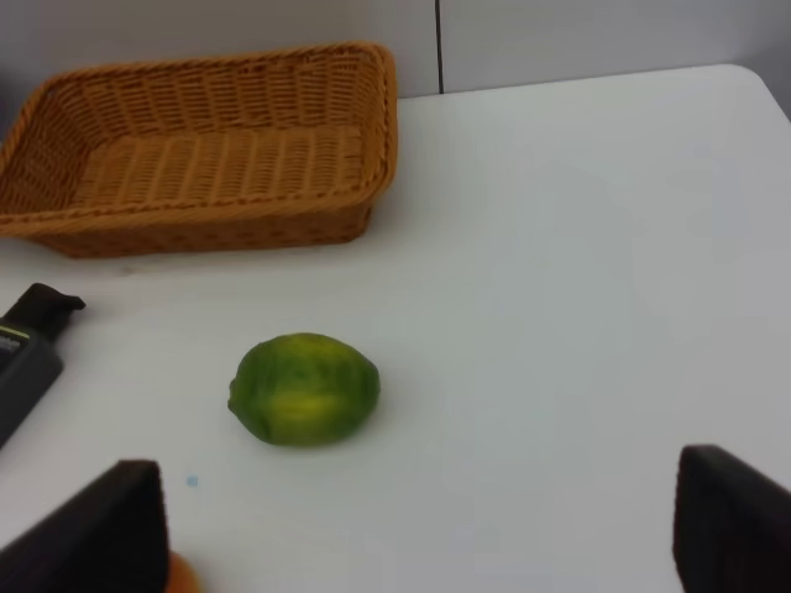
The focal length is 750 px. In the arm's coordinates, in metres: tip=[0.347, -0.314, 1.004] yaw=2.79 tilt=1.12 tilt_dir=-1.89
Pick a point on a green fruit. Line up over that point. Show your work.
Green fruit: pixel (305, 388)
Going straight down, the gripper lands: below the image
Offset right in the image ≈ -0.054 m
Offset up in the image ≈ 0.171 m
Image right, in the arm's axes = (cos(yaw), sin(yaw)) = (cos(2.79), sin(2.79)) = (-0.939, 0.344)
Image up, in the arm's axes = (-sin(yaw), cos(yaw)) = (-0.344, -0.939)
Move = offset right × image right + offset up × image up = -0.054 × (-0.939, 0.344) + 0.171 × (-0.344, -0.939) = (-0.008, -0.179) m
Target = tip + move = (0.347, -0.314) + (-0.008, -0.179) = (0.339, -0.493) m
Distance to move = √((-0.008)² + (-0.179)²) = 0.179 m
Already lined up (within 0.02 m)? 0.179 ≥ 0.02, so no
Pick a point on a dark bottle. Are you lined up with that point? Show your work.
Dark bottle: pixel (26, 353)
Going straight down, the gripper lands: below the image
Offset right in the image ≈ -0.229 m
Offset up in the image ≈ 0.225 m
Image right, in the arm's axes = (cos(yaw), sin(yaw)) = (cos(2.79), sin(2.79)) = (-0.939, 0.344)
Image up, in the arm's axes = (-sin(yaw), cos(yaw)) = (-0.344, -0.939)
Move = offset right × image right + offset up × image up = -0.229 × (-0.939, 0.344) + 0.225 × (-0.344, -0.939) = (0.138, -0.290) m
Target = tip + move = (0.347, -0.314) + (0.138, -0.290) = (0.485, -0.604) m
Distance to move = √(0.138² + (-0.290)²) = 0.321 m
Lined up (within 0.02 m)? 0.321 ≥ 0.02, so no
